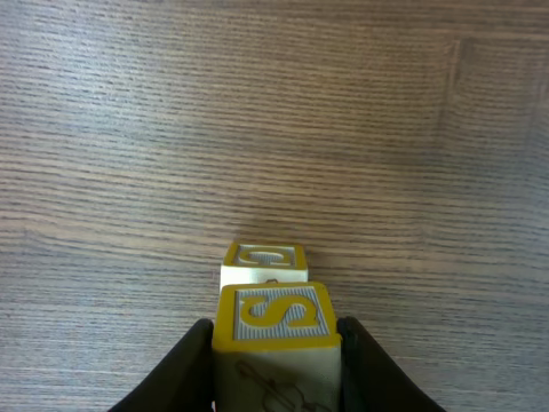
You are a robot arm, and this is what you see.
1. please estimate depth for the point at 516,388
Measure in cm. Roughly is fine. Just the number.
17
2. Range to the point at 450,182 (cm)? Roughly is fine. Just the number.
15
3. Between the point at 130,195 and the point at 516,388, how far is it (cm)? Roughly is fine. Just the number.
19
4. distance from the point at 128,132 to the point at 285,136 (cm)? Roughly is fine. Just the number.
6
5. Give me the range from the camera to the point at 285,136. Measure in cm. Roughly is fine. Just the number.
15
